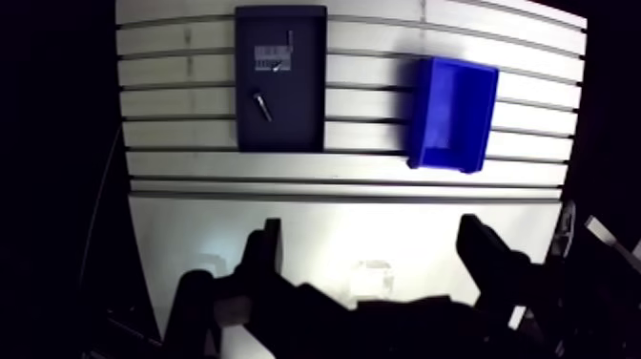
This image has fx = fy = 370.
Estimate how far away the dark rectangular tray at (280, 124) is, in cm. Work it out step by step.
Physical span ~ 12.6 cm
Edge pixels: (236, 78), (324, 78)
Span in pixels = 324 - 236 = 88 px
Depth = focal length * physical span / span in pixels = 370 * 12.6 / 88 = 53.0 cm
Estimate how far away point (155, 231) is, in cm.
59.0
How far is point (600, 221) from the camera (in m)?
1.61
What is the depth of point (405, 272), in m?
0.62
